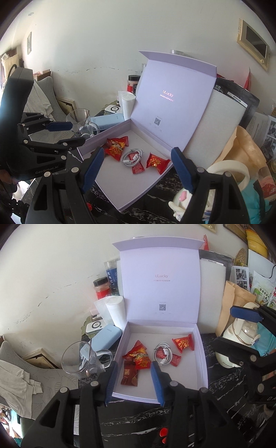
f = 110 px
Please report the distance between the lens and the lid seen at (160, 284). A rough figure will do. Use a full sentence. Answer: Relative to the camera, the lid seen at (160, 284) sits at a depth of 26 cm.
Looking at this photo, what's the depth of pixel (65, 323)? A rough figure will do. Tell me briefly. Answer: Pixel (65, 323) appears at a camera distance of 48 cm.
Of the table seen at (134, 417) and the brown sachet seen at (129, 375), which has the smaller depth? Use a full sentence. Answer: Between the table seen at (134, 417) and the brown sachet seen at (129, 375), the one closer to the camera is the table.
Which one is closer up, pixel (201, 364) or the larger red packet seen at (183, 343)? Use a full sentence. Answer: When pixel (201, 364) and the larger red packet seen at (183, 343) are compared by distance to the camera, the closer is pixel (201, 364).
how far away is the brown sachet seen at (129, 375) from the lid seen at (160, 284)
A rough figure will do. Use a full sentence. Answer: The lid seen at (160, 284) and the brown sachet seen at (129, 375) sit about 25 cm from each other.
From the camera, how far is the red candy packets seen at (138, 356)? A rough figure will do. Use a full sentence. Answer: The depth of the red candy packets seen at (138, 356) is 27 cm.
